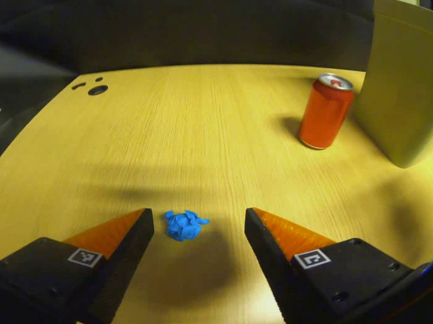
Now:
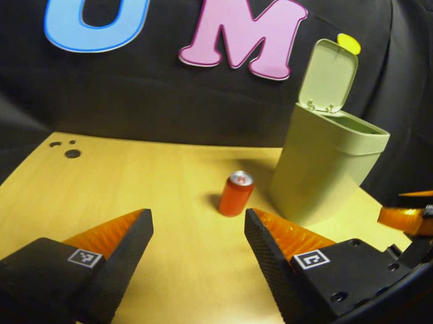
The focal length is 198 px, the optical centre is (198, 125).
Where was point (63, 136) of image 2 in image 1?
[89, 76]
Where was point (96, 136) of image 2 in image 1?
[128, 68]
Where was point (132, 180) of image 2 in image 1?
[172, 108]
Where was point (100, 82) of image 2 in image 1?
[121, 0]
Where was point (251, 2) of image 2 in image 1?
out of view
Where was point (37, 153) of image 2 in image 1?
[57, 99]
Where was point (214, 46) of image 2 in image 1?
out of view
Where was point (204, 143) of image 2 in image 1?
[263, 63]
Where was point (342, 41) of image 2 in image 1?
out of view
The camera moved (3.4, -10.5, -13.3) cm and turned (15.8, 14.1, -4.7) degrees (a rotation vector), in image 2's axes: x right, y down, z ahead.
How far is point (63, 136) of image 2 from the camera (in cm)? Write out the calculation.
In image 1: (89, 76)
Lens distortion: too large to triangulate
Estimated depth ≈ 60.0 cm
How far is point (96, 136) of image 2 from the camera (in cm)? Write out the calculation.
In image 1: (128, 68)
Lens distortion: too large to triangulate
Estimated depth ≈ 61.2 cm
